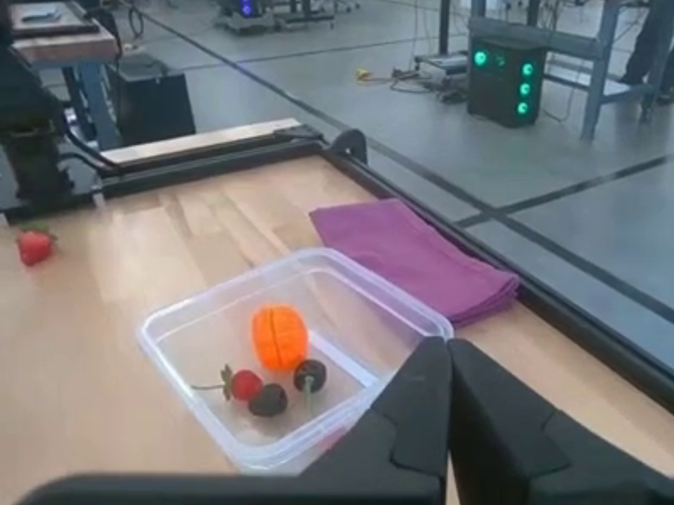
[request] What's the distance to the orange ball from the camera position? Reply in plain English.
[reply] The image puts the orange ball at a depth of 41.4 centimetres.
[request] Hey, how wide's the orange ball? Reply in plain English.
[reply] A gripper closing on the orange ball needs an opening of about 4.2 centimetres.
[request] Guess how far the strawberry at [242, 384] is from the lens. Reply in plain English.
[reply] From the viewpoint of this photo, the strawberry at [242, 384] is 39.6 centimetres away.
[request] Depth estimate for the purple cloth, please. Reply in plain English.
[reply] The purple cloth lies at roughly 59.9 centimetres from the camera.
[request] What distance is the container from the camera at? Reply in plain English.
[reply] From the lens, the container is about 47.5 centimetres away.
